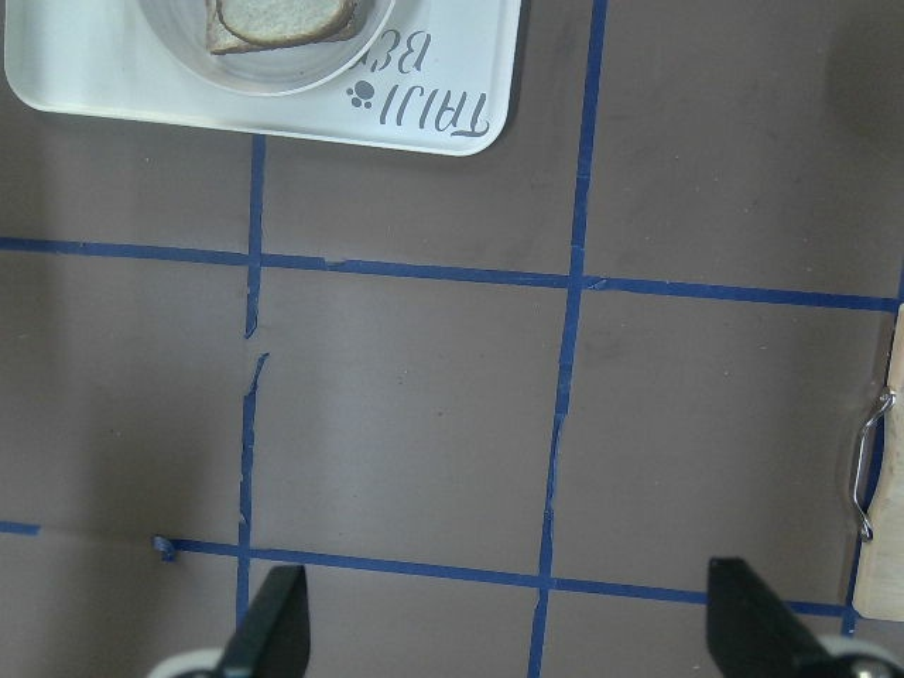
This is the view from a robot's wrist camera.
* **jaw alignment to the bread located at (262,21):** 14.5cm to the left, 24.8cm up
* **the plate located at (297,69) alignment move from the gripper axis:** 13.0cm to the left, 22.7cm up
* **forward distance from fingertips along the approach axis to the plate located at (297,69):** 34.6cm
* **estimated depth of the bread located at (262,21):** 44.6cm
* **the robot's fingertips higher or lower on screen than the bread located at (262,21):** lower
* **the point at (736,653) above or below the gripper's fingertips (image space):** below
